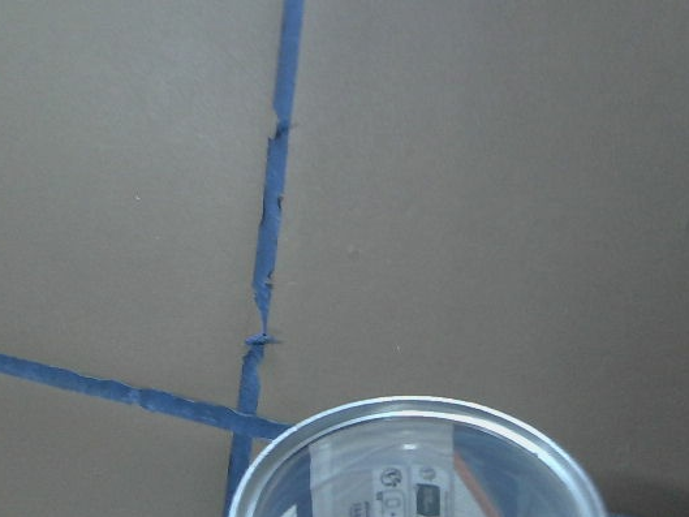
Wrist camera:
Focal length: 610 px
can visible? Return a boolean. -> true
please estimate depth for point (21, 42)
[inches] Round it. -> about 13 in
